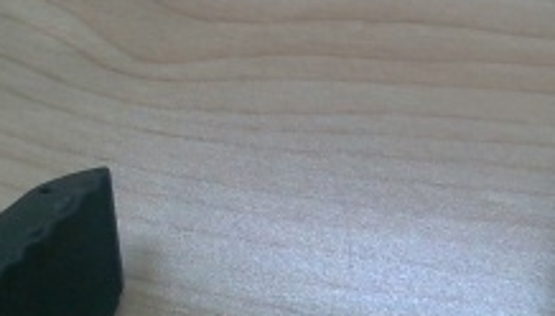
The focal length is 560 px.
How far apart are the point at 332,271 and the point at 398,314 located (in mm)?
14

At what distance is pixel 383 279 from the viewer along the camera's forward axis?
0.330ft

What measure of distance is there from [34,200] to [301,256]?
4.7cm

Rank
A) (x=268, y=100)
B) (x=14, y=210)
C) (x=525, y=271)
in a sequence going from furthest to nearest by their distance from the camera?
(x=268, y=100) → (x=525, y=271) → (x=14, y=210)

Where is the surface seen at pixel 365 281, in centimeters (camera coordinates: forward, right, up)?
(10.1, 1.6, -2.3)

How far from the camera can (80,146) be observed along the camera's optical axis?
0.385 feet

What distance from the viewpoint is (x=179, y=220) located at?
109 mm

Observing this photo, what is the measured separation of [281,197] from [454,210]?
34mm

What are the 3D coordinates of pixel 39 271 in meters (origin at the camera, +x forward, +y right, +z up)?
(0.069, -0.029, -0.014)

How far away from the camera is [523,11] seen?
0.126 meters

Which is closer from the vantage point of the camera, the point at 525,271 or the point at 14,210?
the point at 14,210

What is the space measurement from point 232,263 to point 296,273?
0.039ft

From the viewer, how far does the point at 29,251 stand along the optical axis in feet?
0.222

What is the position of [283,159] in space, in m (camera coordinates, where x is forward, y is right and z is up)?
(0.113, 0.002, 0.000)

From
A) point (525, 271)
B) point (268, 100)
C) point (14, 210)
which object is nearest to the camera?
point (14, 210)

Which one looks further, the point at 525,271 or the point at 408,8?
the point at 408,8

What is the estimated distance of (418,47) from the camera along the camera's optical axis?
124 mm

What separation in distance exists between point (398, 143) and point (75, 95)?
2.77 inches

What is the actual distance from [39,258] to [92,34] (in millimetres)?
75

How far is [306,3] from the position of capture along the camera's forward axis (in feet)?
0.431

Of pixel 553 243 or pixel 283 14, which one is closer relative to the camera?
pixel 553 243

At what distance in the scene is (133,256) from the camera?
0.106m

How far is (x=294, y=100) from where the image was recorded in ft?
0.392
